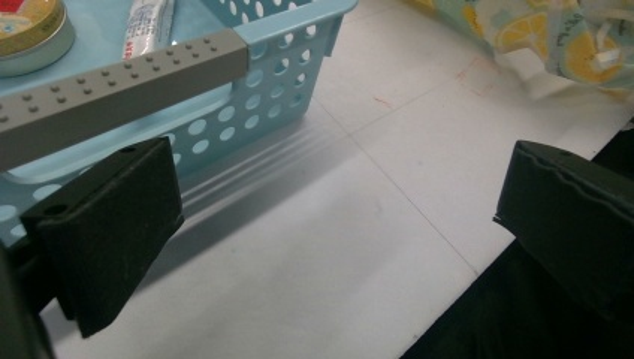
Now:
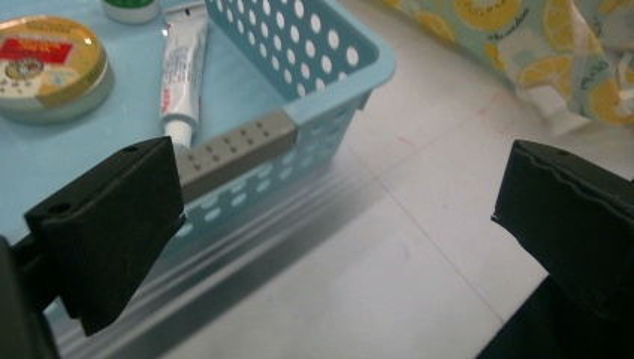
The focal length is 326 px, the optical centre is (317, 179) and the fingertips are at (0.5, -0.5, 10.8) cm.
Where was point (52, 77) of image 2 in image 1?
[2, 24]
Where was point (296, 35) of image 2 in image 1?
out of view
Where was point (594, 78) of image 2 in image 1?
[569, 33]
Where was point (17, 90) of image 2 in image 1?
out of view
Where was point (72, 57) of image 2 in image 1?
[25, 7]
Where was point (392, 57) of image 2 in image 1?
out of view
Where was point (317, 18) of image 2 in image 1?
out of view
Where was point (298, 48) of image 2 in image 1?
out of view
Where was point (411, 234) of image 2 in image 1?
[385, 188]
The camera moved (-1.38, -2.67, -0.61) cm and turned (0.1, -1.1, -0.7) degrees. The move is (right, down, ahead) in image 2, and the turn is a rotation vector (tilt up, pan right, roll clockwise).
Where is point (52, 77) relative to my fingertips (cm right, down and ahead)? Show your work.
In image 1: (2, 24)
Lens distortion: small
With the camera's turn undone = (2, 24) rotated by (-0.1, 1.1, 0.7) degrees = (16, 24)
Disparity in y = 24 − 77 = -53 px
Pixels from centre = 24 − 179 = -155 px
Depth = (focal length × move down − pixels from centre × move ahead) ÷ disparity = (326 × (-2.67) − (-155) × (-0.61)) ÷ (-53) = (-870.42 − 94.55) ÷ (-53) = -964.97 ÷ (-53) = 18.2 cm
Right of the camera ≈ -15.0 cm
Down from the camera ≈ -5.8 cm
From the fingertips = (right, down, depth) − fingertips = (-15.0, -5.8, 18.2) − (0.5, -0.5, 10.8) = (-15.5, -5.3, 7.4) cm
Would closing now pinch that exact spot? no
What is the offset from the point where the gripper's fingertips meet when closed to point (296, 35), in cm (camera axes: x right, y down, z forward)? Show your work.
In image 1: out of view, so can't triangulate
Estimated depth ≈ 18.6 cm
Right of the camera = (x − centre x) × depth ÷ focal length = (296 − 317) × 18.6 ÷ 326 = -1.2 cm
Down from the camera = (y − centre y) × depth ÷ focal length = (35 − 179) × 18.6 ÷ 326 = -8.2 cm
From the fingertips = (right, down, depth) − fingertips = (-1.2, -8.2, 18.6) − (0.5, -0.5, 10.8) = (-1.7, -7.7, 7.8) cm
Would closing now pinch that exact spot? no
